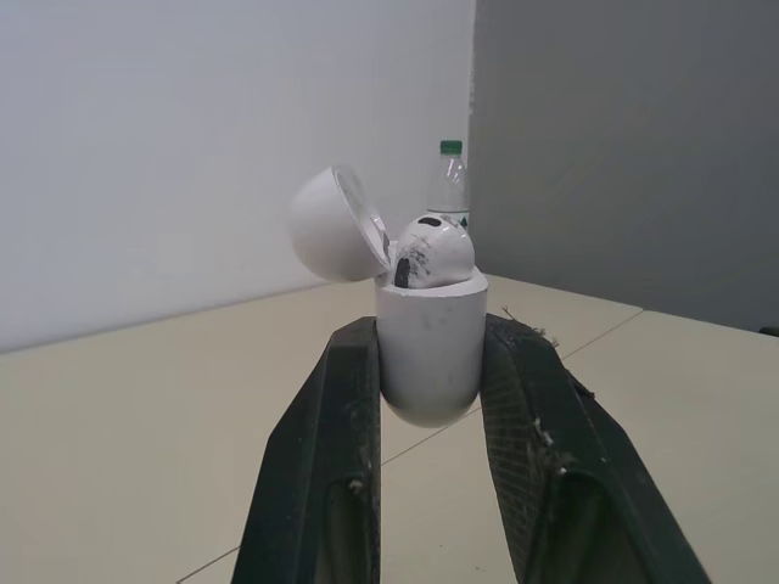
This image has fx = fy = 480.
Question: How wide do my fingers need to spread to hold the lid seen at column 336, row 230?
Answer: 0.6 in

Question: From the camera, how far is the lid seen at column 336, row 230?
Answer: 3.0 in

